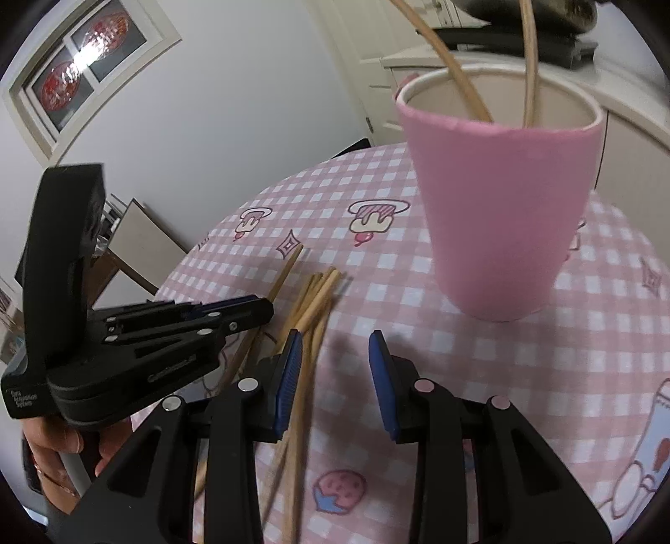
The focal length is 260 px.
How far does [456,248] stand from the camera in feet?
0.322

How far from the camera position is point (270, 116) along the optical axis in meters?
1.234

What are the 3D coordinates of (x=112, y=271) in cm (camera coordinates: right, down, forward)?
(-82.4, -0.5, 70.2)

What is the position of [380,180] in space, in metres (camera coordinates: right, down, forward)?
(0.044, -0.087, 0.231)

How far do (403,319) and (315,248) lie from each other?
98 millimetres

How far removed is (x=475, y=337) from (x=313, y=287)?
0.369ft

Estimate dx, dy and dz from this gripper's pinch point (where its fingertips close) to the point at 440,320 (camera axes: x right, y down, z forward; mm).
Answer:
(59, -10, 6)

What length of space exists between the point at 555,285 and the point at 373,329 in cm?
11.7

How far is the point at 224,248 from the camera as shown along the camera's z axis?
0.900 feet

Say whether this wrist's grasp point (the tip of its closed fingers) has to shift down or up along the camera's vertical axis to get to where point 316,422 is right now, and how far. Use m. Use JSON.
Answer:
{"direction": "down", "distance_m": 0.047}

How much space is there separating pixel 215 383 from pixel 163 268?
1.102 metres

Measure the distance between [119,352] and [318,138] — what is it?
5.329 feet

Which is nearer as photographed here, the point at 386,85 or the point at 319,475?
the point at 319,475

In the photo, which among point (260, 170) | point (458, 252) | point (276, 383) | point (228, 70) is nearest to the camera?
point (276, 383)

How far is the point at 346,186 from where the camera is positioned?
24.6 cm

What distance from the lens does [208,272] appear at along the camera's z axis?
261 mm

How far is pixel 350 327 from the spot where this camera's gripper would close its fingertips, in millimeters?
29

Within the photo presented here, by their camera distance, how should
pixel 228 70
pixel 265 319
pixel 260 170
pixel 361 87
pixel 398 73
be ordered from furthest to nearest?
pixel 260 170
pixel 361 87
pixel 228 70
pixel 398 73
pixel 265 319

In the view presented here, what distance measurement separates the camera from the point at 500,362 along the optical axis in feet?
0.351

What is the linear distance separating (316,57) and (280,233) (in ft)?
4.828

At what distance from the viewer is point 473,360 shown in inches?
4.51

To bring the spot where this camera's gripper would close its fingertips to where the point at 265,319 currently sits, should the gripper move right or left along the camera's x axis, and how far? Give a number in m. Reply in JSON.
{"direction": "left", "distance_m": 0.047}

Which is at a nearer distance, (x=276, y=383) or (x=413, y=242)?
(x=276, y=383)

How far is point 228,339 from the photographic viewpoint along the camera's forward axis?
0.630 feet

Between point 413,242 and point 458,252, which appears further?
point 413,242

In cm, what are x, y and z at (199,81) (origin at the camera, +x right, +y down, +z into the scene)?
(-69.3, -98.6, 92.6)

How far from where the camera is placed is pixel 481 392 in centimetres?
10.3
